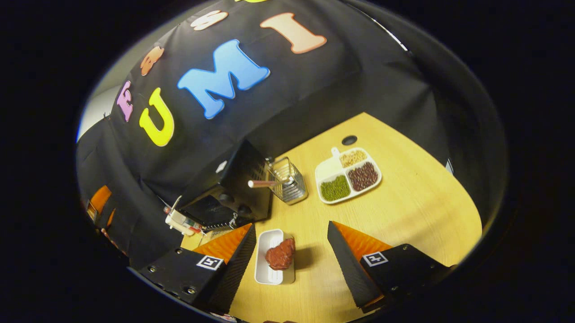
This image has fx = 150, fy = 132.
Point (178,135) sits 56.7 cm from the camera.
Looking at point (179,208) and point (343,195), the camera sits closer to point (343,195).
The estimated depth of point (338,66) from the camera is 39.5 cm.
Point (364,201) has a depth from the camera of 25.7 cm.
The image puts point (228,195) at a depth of 31.7 cm.
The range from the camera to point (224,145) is 61.8 cm.
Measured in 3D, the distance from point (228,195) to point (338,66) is 61.3 cm.
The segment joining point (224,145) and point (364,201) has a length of 61.0 cm.
